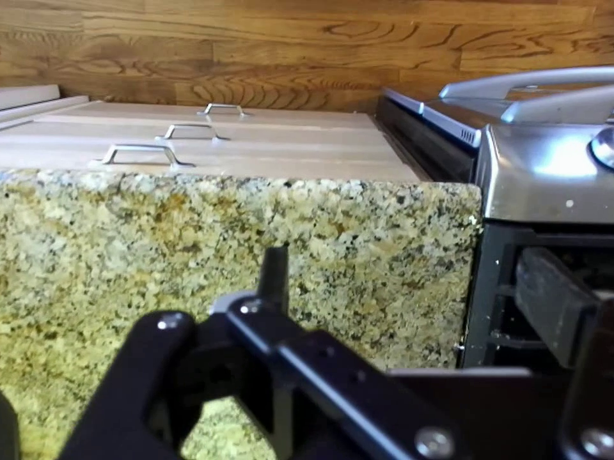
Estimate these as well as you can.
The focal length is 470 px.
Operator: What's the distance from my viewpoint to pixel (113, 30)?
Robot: Around 125.8 centimeters.
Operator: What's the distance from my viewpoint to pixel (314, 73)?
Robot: Around 129.9 centimeters.
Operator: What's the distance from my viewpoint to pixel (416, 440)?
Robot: Around 6.8 centimeters.
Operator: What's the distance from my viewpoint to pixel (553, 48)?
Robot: Around 128.6 centimeters.
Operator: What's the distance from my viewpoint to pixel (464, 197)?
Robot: Around 47.5 centimeters.
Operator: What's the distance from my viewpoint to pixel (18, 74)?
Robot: Around 129.6 centimeters.
